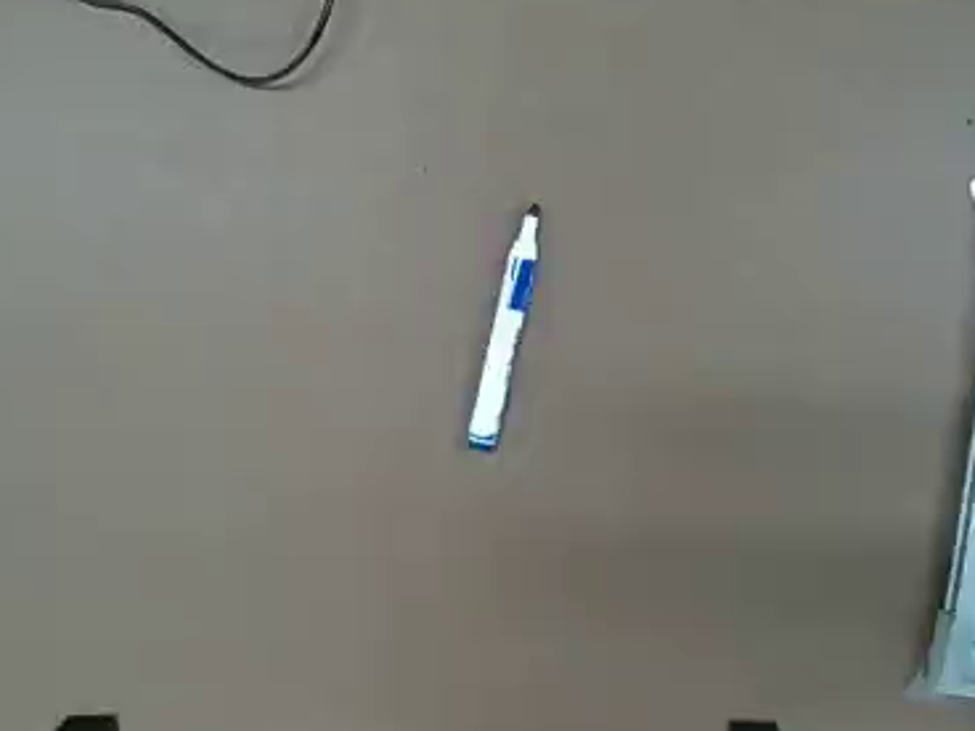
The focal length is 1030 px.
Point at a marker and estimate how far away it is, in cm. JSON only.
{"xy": [523, 255], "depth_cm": 55.1}
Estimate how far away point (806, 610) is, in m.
0.588
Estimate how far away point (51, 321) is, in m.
0.560
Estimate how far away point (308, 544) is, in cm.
57.7
